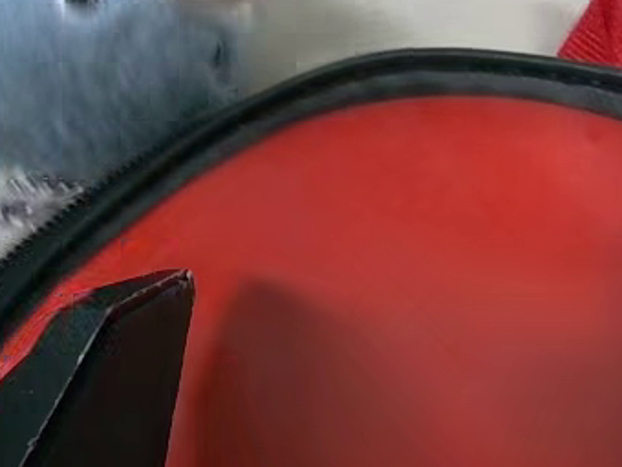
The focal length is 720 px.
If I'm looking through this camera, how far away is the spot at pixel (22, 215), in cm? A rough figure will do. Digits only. 14
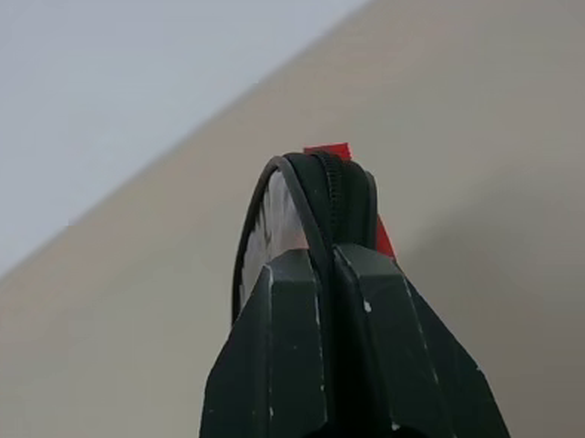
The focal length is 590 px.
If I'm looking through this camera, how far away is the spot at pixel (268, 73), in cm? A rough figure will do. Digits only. 59
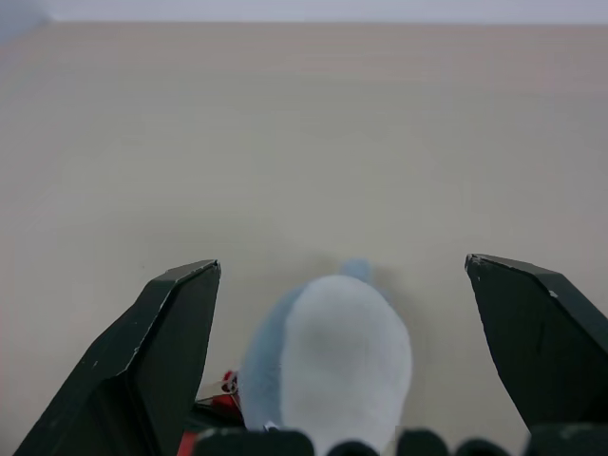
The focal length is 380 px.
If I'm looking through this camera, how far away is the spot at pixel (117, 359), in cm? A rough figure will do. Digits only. 6
